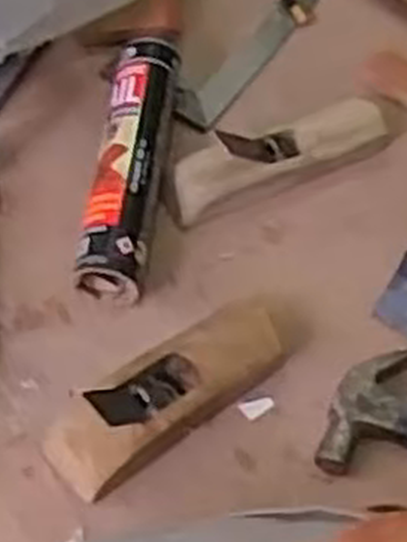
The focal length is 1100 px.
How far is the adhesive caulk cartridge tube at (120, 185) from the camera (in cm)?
83.1
